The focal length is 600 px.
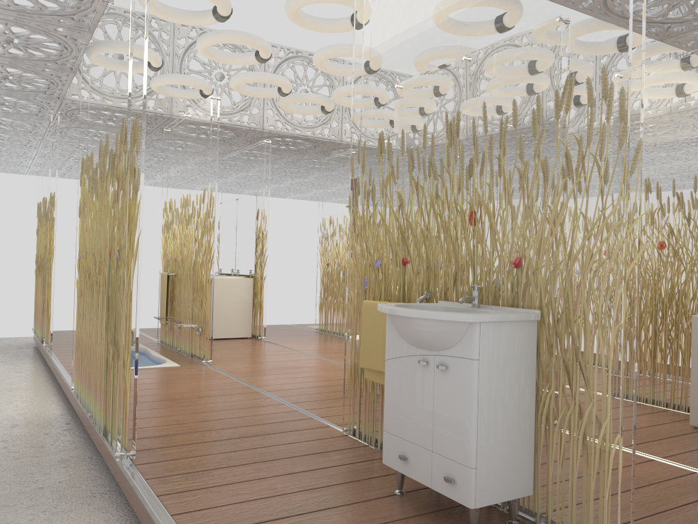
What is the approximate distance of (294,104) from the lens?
7.97 metres

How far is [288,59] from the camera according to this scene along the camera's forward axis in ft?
27.5

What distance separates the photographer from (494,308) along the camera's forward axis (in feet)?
8.19

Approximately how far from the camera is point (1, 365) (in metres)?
6.43

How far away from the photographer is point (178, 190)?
22.1 ft

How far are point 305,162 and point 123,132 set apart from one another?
767 centimetres

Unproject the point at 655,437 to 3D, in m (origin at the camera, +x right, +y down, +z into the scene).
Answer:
(1.86, 1.06, 3.66)

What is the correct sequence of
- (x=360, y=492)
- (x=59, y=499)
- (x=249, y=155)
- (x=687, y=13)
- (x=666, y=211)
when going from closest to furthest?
(x=360, y=492)
(x=59, y=499)
(x=687, y=13)
(x=666, y=211)
(x=249, y=155)

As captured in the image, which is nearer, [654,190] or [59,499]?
[59,499]

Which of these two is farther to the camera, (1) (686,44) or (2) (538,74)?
(1) (686,44)

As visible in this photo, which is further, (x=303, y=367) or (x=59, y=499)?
(x=303, y=367)

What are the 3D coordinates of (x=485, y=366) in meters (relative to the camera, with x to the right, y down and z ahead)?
(0.50, 0.38, 2.19)

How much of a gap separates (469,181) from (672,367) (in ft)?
9.08

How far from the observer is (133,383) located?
2.98 metres

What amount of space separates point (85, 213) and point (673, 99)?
4291mm

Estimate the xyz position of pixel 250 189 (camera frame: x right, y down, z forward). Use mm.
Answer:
(-1344, -990, 8247)

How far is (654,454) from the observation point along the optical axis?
3327 mm

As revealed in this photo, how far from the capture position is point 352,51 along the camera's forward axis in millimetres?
5744

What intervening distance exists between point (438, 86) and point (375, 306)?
1118mm

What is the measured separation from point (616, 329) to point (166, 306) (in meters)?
5.64

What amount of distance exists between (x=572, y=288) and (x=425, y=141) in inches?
43.9

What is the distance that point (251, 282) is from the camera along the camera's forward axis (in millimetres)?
8008

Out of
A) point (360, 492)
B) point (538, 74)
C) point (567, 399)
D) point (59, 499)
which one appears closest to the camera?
point (567, 399)
